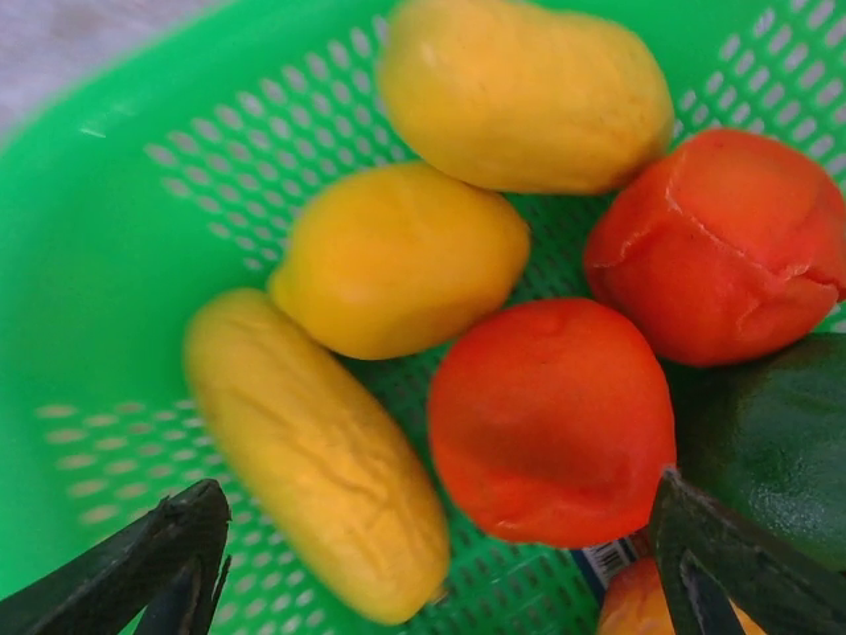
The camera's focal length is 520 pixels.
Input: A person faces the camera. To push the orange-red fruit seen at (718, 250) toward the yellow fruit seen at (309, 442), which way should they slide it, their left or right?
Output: Right
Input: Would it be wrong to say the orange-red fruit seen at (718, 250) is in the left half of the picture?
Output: Yes
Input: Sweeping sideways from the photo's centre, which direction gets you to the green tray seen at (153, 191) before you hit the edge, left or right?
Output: Left
